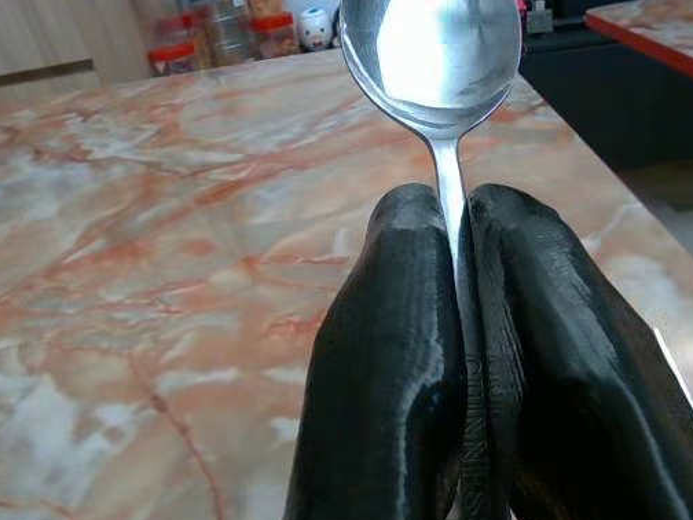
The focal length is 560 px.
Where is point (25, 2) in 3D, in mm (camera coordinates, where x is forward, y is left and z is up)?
(1080, 619, 499)

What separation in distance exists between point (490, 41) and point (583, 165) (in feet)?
0.991

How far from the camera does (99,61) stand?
1.120 meters

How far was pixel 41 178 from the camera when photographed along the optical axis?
565mm

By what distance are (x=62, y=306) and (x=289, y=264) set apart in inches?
5.50

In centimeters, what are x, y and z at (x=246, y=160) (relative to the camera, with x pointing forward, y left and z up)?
(50.0, 8.9, 9.0)

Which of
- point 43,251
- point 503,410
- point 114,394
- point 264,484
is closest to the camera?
point 503,410

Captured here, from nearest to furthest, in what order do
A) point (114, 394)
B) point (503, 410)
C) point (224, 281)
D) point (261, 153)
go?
point (503, 410)
point (114, 394)
point (224, 281)
point (261, 153)

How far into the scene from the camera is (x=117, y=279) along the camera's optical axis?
360mm

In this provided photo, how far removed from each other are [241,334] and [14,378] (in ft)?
0.379

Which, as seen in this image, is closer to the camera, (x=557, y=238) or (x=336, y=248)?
(x=557, y=238)

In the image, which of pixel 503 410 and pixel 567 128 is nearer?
pixel 503 410

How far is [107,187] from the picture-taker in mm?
506

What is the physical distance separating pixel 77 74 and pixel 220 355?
3.556 ft

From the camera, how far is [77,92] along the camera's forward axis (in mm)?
891

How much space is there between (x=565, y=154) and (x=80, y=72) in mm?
1068

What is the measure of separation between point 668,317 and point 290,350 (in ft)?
0.564

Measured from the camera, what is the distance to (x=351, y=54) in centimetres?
11.5

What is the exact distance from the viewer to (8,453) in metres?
0.243

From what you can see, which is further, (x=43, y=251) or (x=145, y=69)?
(x=145, y=69)

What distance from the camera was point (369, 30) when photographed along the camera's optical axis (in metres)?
0.115

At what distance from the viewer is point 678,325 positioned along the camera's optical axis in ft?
0.758

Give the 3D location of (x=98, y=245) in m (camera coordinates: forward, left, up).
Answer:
(0.410, 0.179, 0.011)
